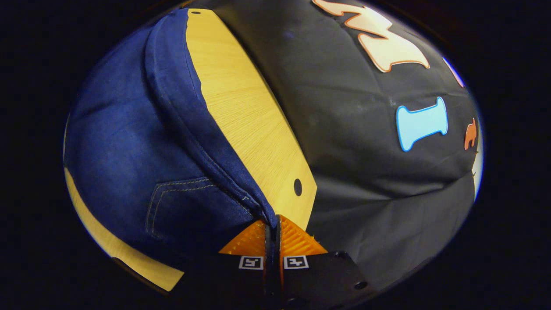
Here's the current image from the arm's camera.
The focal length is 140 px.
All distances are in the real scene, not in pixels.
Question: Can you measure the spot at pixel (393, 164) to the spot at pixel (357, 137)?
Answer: about 222 mm

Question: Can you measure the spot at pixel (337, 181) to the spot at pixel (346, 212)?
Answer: about 245 mm

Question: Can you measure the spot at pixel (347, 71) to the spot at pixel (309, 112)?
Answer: about 209 mm

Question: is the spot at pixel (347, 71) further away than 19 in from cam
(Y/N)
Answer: N

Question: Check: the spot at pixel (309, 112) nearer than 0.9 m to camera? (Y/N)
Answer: Y

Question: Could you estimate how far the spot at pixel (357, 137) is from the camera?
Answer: about 428 mm

